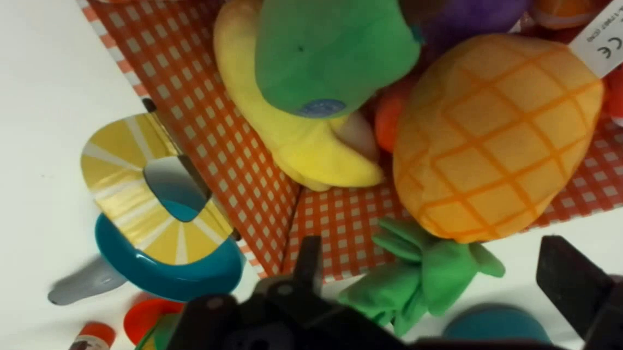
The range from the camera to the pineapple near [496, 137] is 16 cm.
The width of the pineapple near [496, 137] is 10 cm.
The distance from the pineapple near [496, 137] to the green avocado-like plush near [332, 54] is 7 cm.
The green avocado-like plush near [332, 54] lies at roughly 15 cm from the camera.
